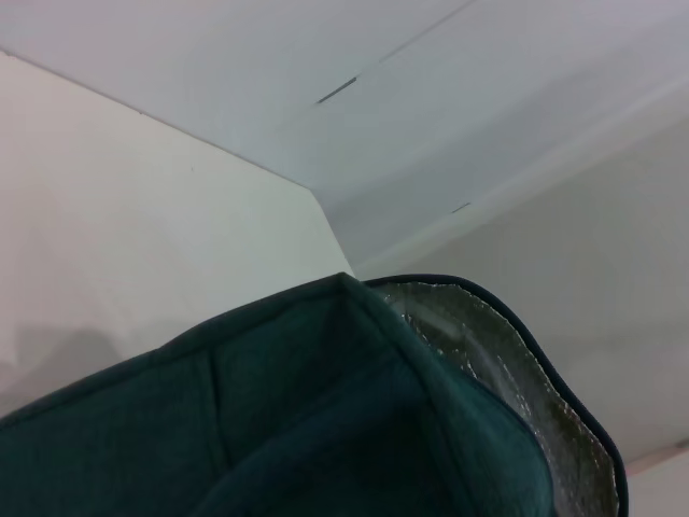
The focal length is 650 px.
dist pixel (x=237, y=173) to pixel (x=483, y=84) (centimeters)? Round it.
31 cm.
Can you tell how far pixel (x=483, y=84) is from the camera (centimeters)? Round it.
77 cm.
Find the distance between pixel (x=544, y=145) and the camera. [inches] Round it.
45 in.
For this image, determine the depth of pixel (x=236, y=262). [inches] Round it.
22 in.
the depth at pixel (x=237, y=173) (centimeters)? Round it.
66 cm.
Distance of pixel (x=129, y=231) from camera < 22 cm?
No.
